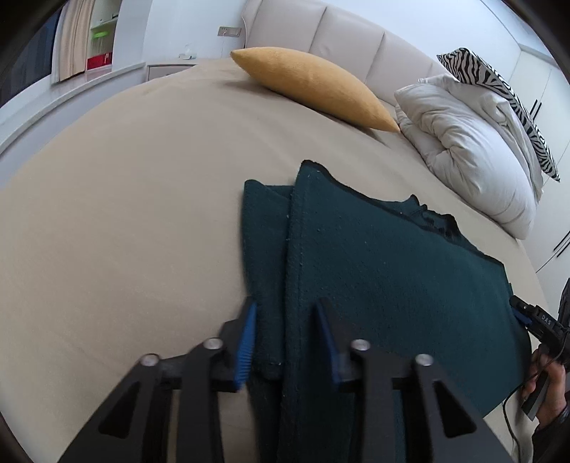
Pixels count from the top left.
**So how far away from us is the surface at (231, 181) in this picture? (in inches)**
7.3 inches.

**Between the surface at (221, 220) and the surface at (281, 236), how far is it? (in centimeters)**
4.6 centimeters.

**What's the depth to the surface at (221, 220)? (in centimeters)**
15.5 centimeters.

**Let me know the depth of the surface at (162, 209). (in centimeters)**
14.6 centimeters.

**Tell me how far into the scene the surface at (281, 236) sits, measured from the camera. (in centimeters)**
15.0 centimeters.

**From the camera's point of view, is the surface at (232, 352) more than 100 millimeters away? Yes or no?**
No.

